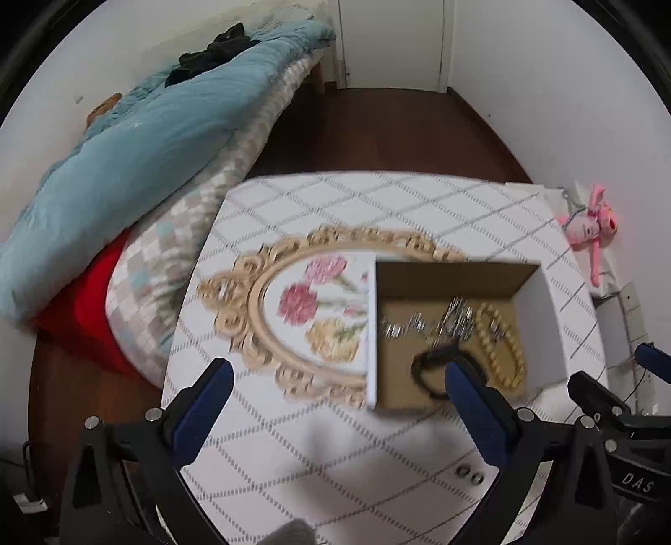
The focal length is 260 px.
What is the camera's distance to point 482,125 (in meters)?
1.26

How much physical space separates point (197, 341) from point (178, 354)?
3.2 cm

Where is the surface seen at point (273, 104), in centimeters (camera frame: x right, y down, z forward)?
(-19.5, -55.2, 62.9)

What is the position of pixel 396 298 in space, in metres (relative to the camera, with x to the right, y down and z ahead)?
(0.063, 0.015, 0.269)

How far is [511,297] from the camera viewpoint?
10.01 inches

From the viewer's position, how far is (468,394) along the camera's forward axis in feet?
0.28

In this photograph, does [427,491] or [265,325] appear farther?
[265,325]

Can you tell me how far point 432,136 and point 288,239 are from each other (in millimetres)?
1354

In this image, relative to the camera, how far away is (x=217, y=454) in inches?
7.85

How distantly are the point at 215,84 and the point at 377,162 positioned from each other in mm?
870

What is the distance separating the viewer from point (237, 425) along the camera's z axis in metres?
0.22

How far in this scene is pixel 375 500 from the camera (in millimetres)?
173

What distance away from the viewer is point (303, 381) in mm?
237

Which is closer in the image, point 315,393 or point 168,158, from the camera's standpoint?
point 315,393

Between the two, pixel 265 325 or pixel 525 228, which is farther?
pixel 525 228

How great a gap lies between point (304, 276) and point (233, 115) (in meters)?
0.39

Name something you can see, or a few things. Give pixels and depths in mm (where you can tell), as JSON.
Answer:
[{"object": "silver chain", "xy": [445, 318]}, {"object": "beige bead string", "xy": [503, 352]}, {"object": "table", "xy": [420, 201], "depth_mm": 343}, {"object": "open cardboard box", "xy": [540, 330], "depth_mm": 195}, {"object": "blue quilt", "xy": [126, 159]}, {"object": "black band", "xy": [426, 364]}]

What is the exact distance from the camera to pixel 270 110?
0.60m
